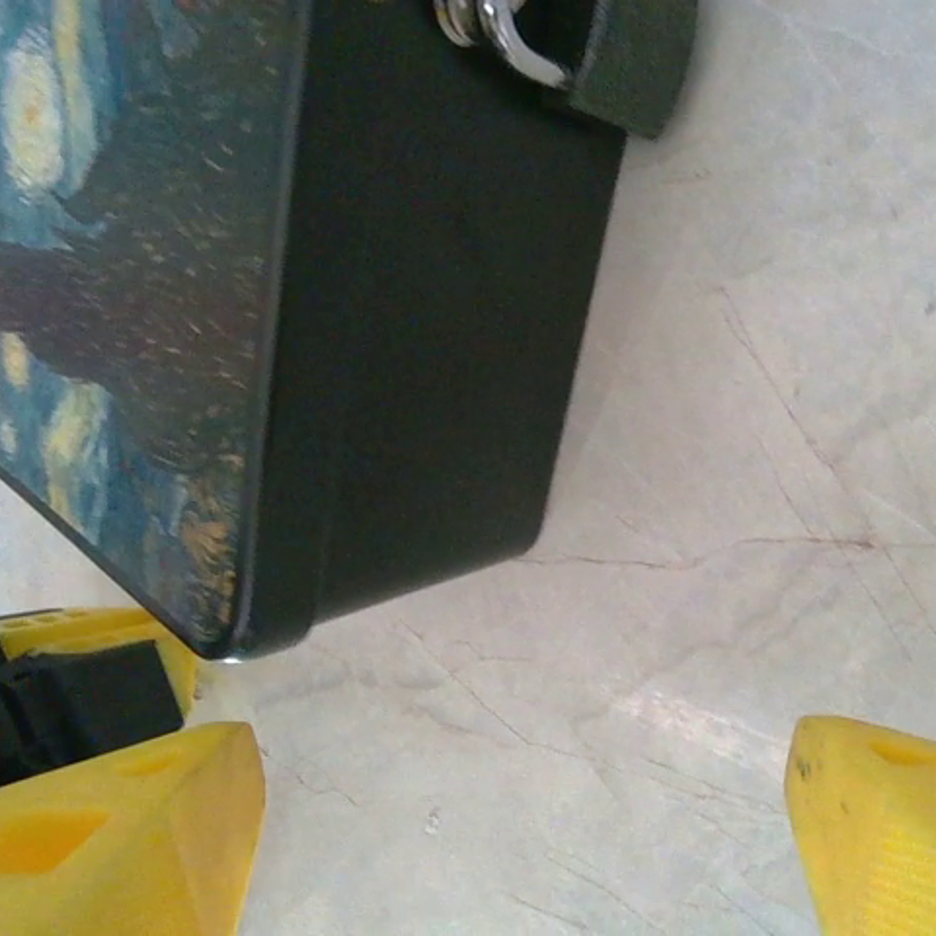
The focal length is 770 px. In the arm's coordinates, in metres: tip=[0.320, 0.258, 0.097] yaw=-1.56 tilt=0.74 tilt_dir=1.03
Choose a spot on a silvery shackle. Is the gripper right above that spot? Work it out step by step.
Silvery shackle: at (504, 36)
Spot straight below the gripper: (770, 605)
Gap right in the image ≈ -0.024 m
Gap up in the image ≈ 0.101 m
Image right, in the arm's axes = (cos(yaw), sin(yaw)) = (cos(-1.56), sin(-1.56)) = (0.011, -1.000)
Image up, in the arm's axes = (-sin(yaw), cos(yaw)) = (1.000, 0.011)
Move = gap right × image right + gap up × image up = -0.024 × (0.011, -1.000) + 0.101 × (1.000, 0.011) = (0.101, 0.025) m
Target = tip + move = (0.320, 0.258) + (0.101, 0.025) = (0.421, 0.283) m
Distance to move = √(0.101² + 0.025²) = 0.104 m
Lined up (within 0.02 m)? 0.104 ≥ 0.02, so no
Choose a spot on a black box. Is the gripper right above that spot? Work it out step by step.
Black box: at (422, 293)
Spot straight below the gripper: (770, 605)
Gap right in the image ≈ -0.041 m
Gap up in the image ≈ 0.062 m
Image right, in the arm's axes = (cos(yaw), sin(yaw)) = (cos(-1.56), sin(-1.56)) = (0.011, -1.000)
Image up, in the arm's axes = (-sin(yaw), cos(yaw)) = (1.000, 0.011)
Move = gap right × image right + gap up × image up = -0.041 × (0.011, -1.000) + 0.062 × (1.000, 0.011) = (0.062, 0.042) m
Target = tip + move = (0.320, 0.258) + (0.062, 0.042) = (0.382, 0.300) m
Distance to move = √(0.062² + 0.042²) = 0.075 m
Lined up (within 0.02 m)? 0.075 ≥ 0.02, so no
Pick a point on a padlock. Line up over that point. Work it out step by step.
Padlock: at (621, 55)
Spot straight below the gripper: (770, 605)
Gap right in the image ≈ -0.017 m
Gap up in the image ≈ 0.104 m
Image right, in the arm's axes = (cos(yaw), sin(yaw)) = (cos(-1.56), sin(-1.56)) = (0.011, -1.000)
Image up, in the arm's axes = (-sin(yaw), cos(yaw)) = (1.000, 0.011)
Move = gap right × image right + gap up × image up = -0.017 × (0.011, -1.000) + 0.104 × (1.000, 0.011) = (0.104, 0.018) m
Target = tip + move = (0.320, 0.258) + (0.104, 0.018) = (0.424, 0.276) m
Distance to move = √(0.104² + 0.018²) = 0.106 m
Already lined up (within 0.02 m)? 0.106 ≥ 0.02, so no
